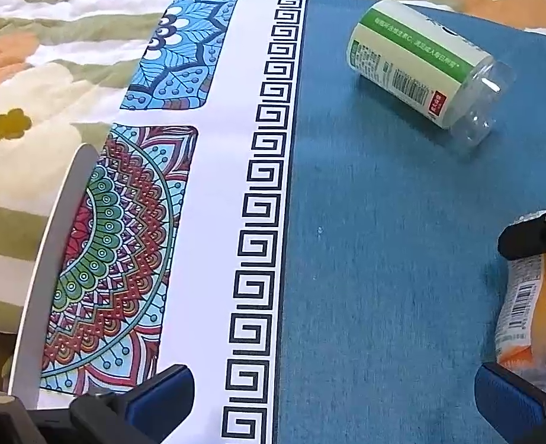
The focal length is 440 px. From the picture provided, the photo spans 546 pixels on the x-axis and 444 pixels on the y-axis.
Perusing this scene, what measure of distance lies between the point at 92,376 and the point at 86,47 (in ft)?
2.06

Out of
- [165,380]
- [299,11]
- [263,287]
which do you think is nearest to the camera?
[165,380]

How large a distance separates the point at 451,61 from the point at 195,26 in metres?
0.22

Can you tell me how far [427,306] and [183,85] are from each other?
9.23 inches

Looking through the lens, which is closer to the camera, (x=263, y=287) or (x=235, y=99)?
(x=263, y=287)

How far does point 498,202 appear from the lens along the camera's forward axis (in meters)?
0.26

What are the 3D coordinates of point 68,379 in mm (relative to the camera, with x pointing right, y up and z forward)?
(-112, -79, 207)

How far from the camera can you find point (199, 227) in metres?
0.26

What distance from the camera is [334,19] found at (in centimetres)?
36.2

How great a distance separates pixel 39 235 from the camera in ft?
1.72

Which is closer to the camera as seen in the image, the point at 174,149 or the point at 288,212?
the point at 288,212

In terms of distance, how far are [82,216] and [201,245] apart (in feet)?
0.25

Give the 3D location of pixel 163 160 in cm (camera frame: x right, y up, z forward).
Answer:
(-7.3, 4.1, 28.7)

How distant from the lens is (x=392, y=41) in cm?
26.2

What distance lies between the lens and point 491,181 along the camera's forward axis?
10.56 inches

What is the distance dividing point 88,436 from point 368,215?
21.0cm

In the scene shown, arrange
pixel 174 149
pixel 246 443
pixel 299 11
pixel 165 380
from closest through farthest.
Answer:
1. pixel 165 380
2. pixel 246 443
3. pixel 174 149
4. pixel 299 11

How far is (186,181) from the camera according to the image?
277 mm

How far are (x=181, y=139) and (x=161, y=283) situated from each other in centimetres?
10.4

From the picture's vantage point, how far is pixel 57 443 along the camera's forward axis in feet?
0.28

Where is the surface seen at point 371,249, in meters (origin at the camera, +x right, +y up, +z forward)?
(0.056, -0.015, 0.248)

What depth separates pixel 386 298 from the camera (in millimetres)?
233

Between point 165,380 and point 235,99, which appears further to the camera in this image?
point 235,99
